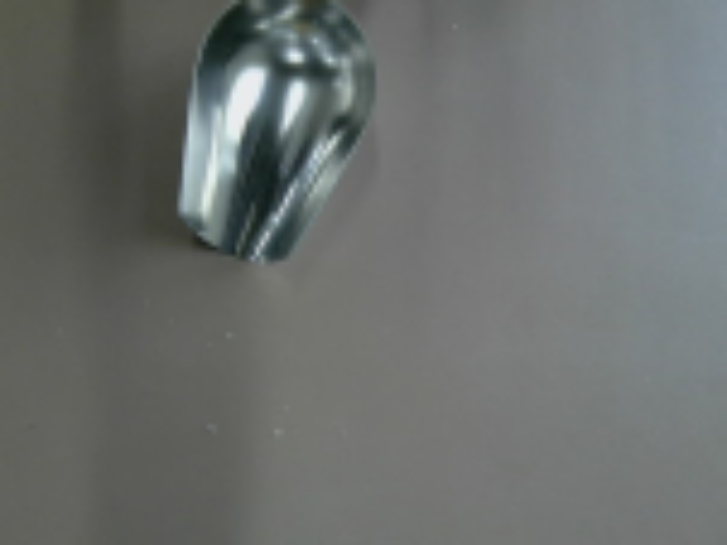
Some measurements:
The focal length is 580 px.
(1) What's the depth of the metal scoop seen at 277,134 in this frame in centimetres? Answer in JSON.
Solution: {"estimate_cm": 32.3}
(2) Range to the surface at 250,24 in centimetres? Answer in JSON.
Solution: {"estimate_cm": 30.8}
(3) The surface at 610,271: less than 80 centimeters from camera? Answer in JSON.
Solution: {"estimate": true}
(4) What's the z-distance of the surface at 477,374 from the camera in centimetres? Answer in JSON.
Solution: {"estimate_cm": 34.6}
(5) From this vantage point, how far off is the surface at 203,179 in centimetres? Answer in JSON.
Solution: {"estimate_cm": 32.0}
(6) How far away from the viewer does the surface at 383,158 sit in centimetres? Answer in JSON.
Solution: {"estimate_cm": 34.8}
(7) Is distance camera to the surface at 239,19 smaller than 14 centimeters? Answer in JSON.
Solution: {"estimate": false}
